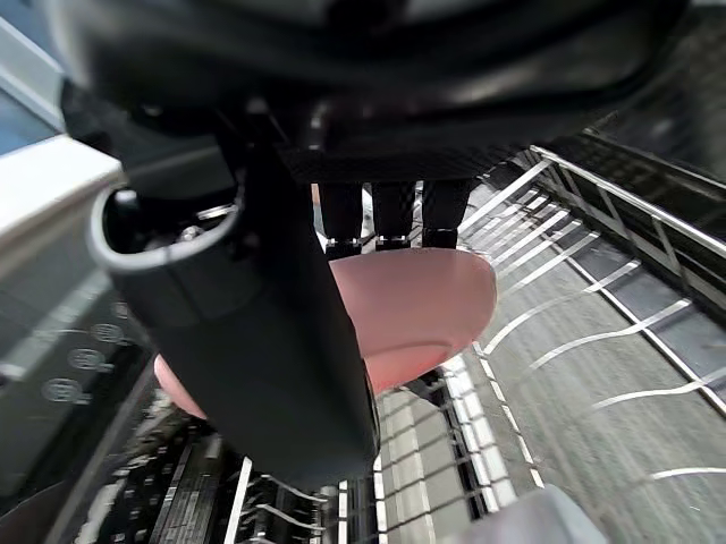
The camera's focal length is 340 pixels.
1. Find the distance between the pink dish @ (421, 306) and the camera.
0.108 m.
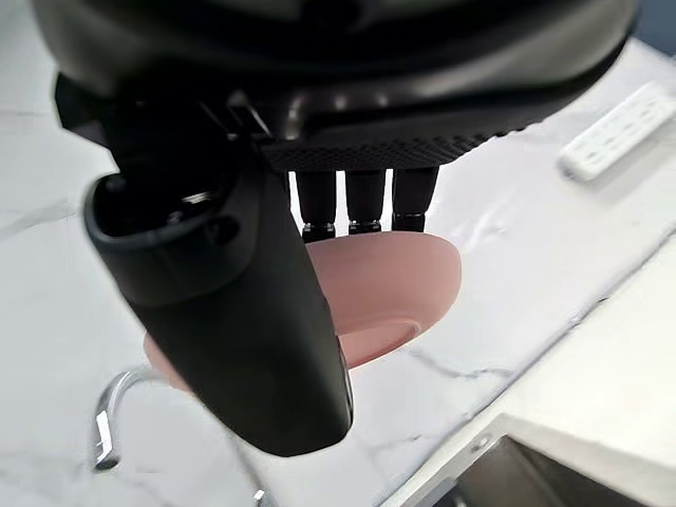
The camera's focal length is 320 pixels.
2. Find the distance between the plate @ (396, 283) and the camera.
0.104 m.
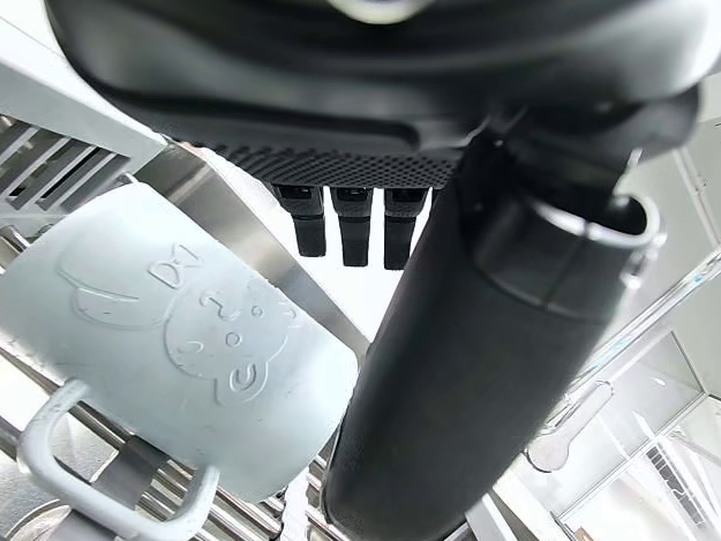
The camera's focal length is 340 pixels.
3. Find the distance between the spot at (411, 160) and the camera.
0.069 m.
